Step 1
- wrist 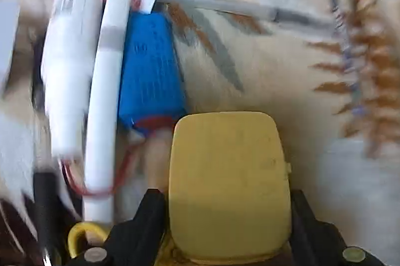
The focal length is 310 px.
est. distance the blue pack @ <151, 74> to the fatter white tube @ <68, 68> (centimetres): 3.7
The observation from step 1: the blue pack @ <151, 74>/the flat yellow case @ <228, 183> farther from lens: blue pack
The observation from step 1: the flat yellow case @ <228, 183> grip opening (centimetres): 4.3
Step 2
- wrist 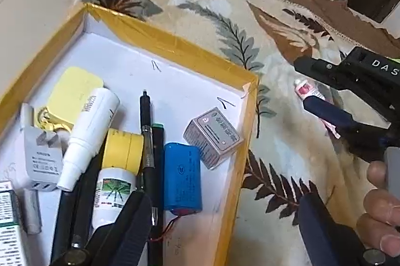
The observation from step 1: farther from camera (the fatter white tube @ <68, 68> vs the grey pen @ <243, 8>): grey pen
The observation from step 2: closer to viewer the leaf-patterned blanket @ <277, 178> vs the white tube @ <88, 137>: white tube
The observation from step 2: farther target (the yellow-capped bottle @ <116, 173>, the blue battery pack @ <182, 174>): blue battery pack
